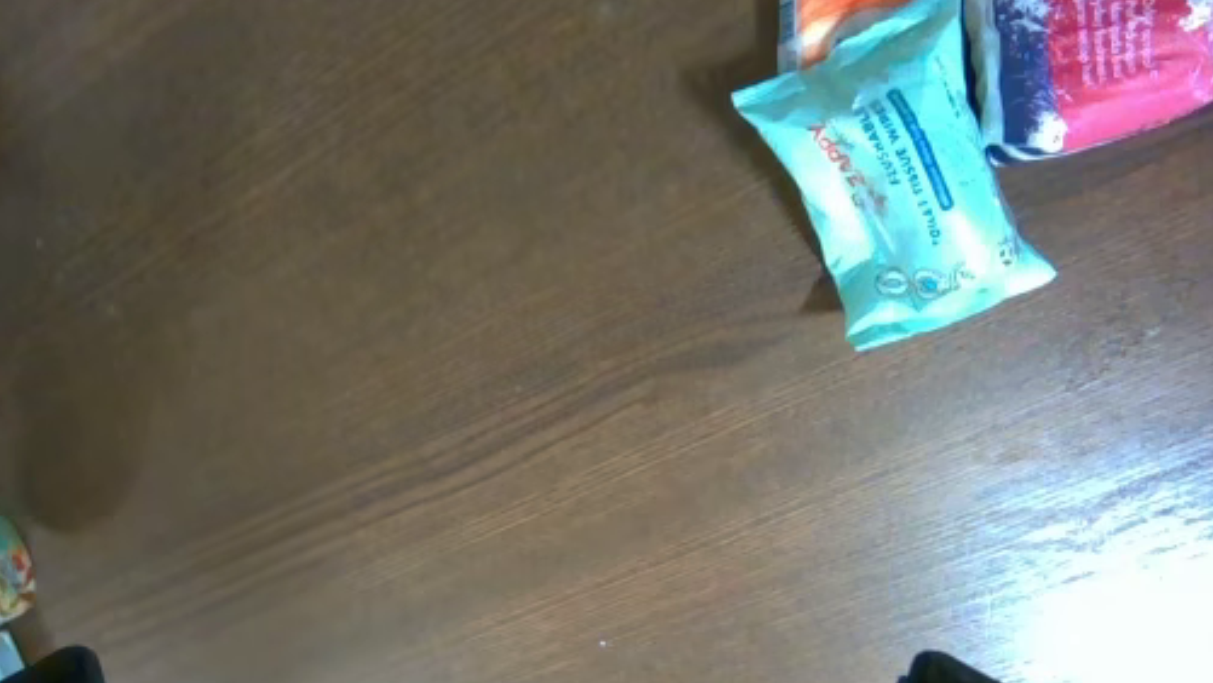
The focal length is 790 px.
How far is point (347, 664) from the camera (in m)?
0.424
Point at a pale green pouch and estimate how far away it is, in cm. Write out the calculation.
Pixel: (865, 119)
Endpoints: (845, 41), (976, 313)
Span in the image = sqrt((976 - 845)^2 + (313 - 41)^2) = 302 px
Actual span: about 11.5 cm
Distance from the camera = focal length * actual span / span in the image = 790 * 11.5 / 302 = 30.1 cm
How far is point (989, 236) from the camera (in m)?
0.284
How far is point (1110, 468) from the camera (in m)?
0.330
